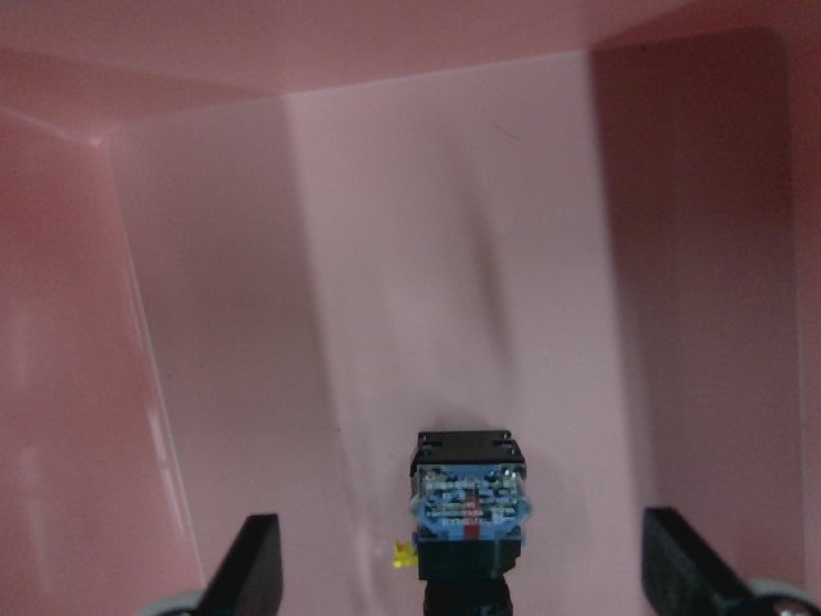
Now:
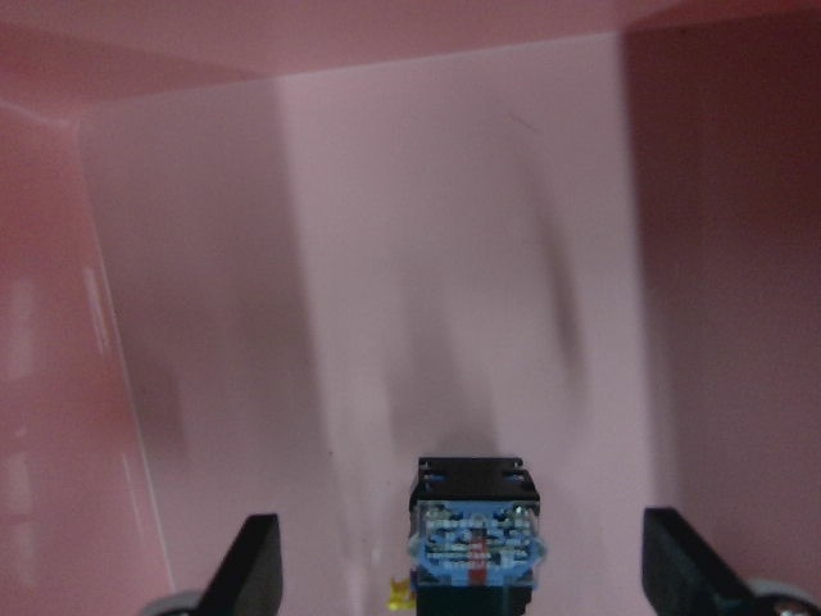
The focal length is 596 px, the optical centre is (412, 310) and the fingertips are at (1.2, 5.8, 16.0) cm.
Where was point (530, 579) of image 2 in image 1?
[518, 534]
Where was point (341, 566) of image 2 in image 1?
[350, 532]
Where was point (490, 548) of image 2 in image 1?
[482, 506]
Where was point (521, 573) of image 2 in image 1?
[510, 528]
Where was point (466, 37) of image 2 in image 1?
[453, 57]
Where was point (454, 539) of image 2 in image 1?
[450, 499]
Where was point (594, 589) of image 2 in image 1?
[579, 548]
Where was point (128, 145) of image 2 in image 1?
[153, 158]
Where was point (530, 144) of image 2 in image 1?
[511, 150]
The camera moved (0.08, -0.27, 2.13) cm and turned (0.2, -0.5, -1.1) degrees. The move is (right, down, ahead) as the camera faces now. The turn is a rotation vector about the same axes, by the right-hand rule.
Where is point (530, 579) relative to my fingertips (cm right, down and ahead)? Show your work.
Same point in image 1: (518, 534)
Lens distortion: small
With the camera's turn undone = (518, 534) rotated by (-0.2, 0.5, 1.1) degrees = (519, 539)
Shift in y = 539 - 579 = -40 px
Pixels from centre = 539 - 310 = 229 px
Depth = (focal length * move down - pixels from centre * move ahead) / shift = (596 * (-0.27) - 229 * 2.13) / (-40) = (-160.92 - 487.77) / (-40) = -648.69 / (-40) = 16.2 cm
Right of the camera = (x - centre x) * depth / focal length = (530 - 412) * 16.2 / 596 = 3.2 cm
Down from the camera = (y - centre y) * depth / focal length = (579 - 310) * 16.2 / 596 = 7.3 cm
Offset = (right, down, depth) - fingertips = (3.2, 7.3, 16.2) - (1.2, 5.8, 16.0) = (2.0, 1.5, 0.2) cm
Between the fingers? maybe
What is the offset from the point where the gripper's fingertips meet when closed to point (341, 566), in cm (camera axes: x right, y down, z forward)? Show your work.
Same point in image 1: (350, 532)
Lens distortion: small
With the camera's turn undone = (350, 532) rotated by (-0.2, 0.5, 1.1) degrees = (351, 533)
Shift in y = 533 - 566 = -33 px
Pixels from centre = 533 - 310 = 223 px
Depth = (focal length * move down - pixels from centre * move ahead) / shift = (596 * (-0.27) - 223 * 2.13) / (-33) = (-160.92 - 474.99) / (-33) = -635.91 / (-33) = 19.3 cm
Right of the camera = (x - centre x) * depth / focal length = (341 - 412) * 19.3 / 596 = -2.3 cm
Down from the camera = (y - centre y) * depth / focal length = (566 - 310) * 19.3 / 596 = 8.3 cm
Offset = (right, down, depth) - fingertips = (-2.3, 8.3, 19.3) - (1.2, 5.8, 16.0) = (-3.5, 2.5, 3.3) cm
Between the fingers? no
